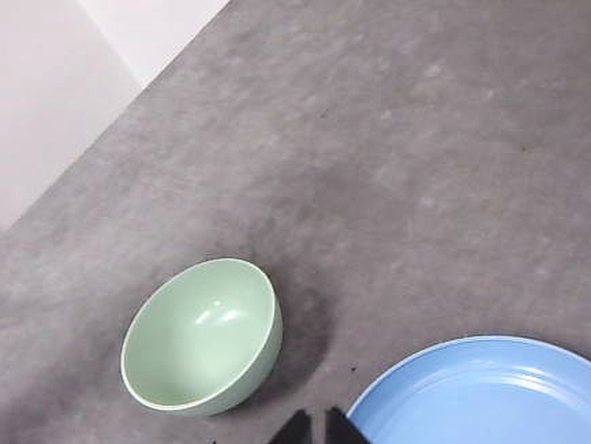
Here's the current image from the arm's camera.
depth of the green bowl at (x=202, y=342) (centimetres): 54.8
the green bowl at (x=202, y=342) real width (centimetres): 13.5
